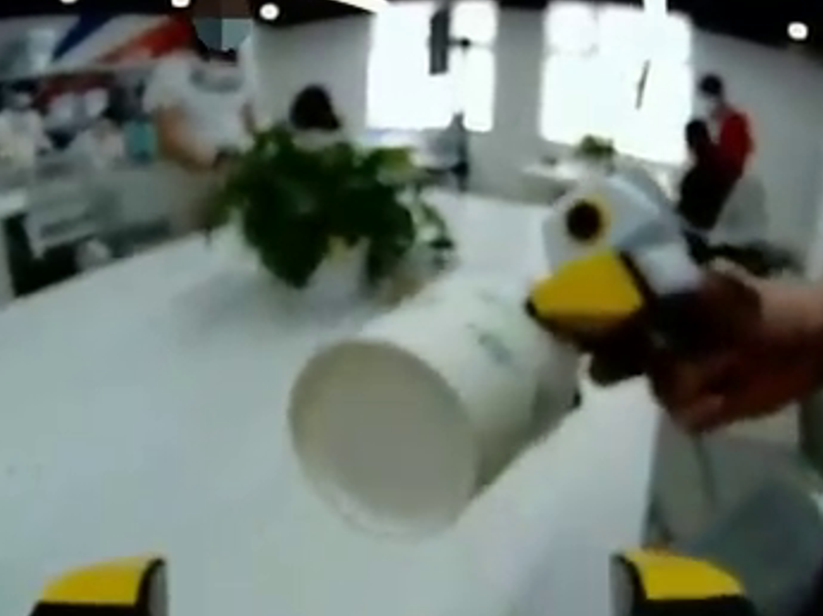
[INFO] the white paper cup at [406, 416] measured width (centimetres): 4.7
[INFO] measured depth of the white paper cup at [406, 416] (centimetres): 12.2
[INFO] camera depth of the green leafy plant at [301, 201] (centimetres): 71.9
[INFO] the white paper cup at [406, 416] overall length (centimetres): 8.1
[INFO] distance between the white paper cup at [406, 416] and the green leafy plant at [301, 201] (centimetres): 64.9
